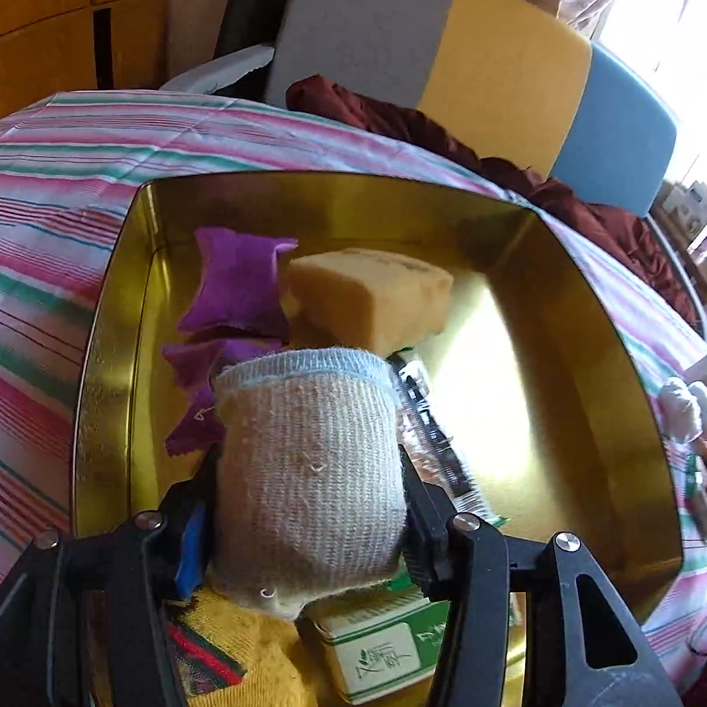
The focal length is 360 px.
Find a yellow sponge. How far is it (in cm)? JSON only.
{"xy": [366, 293], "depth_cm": 14.1}
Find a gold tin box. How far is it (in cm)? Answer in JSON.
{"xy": [599, 322], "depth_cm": 17.2}
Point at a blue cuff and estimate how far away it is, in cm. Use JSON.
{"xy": [308, 365], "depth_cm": 9.9}
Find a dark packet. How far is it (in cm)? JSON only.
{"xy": [430, 433], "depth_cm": 13.9}
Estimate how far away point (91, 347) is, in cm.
11.1
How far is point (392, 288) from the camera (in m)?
0.145
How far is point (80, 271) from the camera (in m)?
0.194
